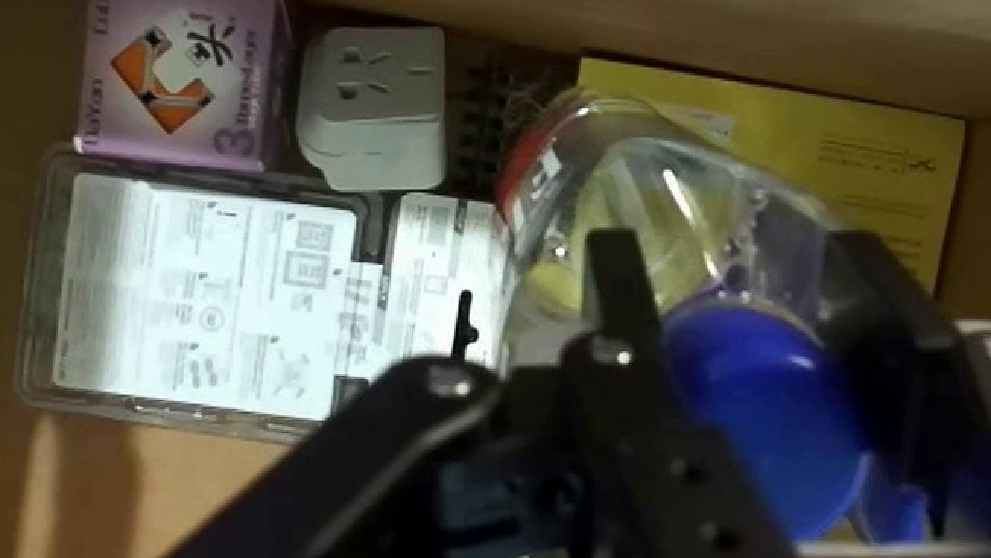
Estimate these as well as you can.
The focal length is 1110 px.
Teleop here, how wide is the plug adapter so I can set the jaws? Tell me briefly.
5.0 centimeters, roughly.
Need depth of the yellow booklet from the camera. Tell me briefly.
Somewhere near 39.4 centimeters.
